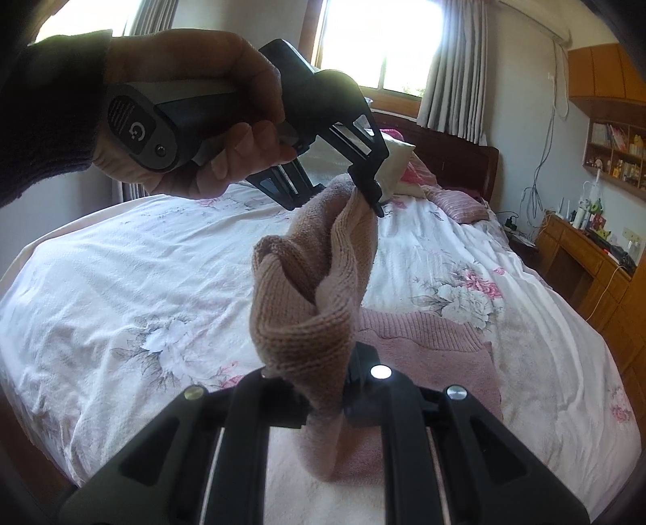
(1) Let me check the distance from pixel <280, 472> to pixel <259, 360>. (Unit: millimetres) A rough figure will do.
Solution: 150
(2) What's the camera depth reading for pixel <422, 190> in millimetres? A rough figure will do.
Solution: 1132
(3) What depth would a depth sensor at the camera report for pixel <474, 357> in millimetres? A rough figure will do.
Solution: 321
(4) i need the depth for pixel <259, 360>
(Unit: millimetres) A rough figure will do.
Solution: 297
(5) Let me know the depth of pixel <191, 284>. (Unit: millimetres) A rough figure will do.
Solution: 400
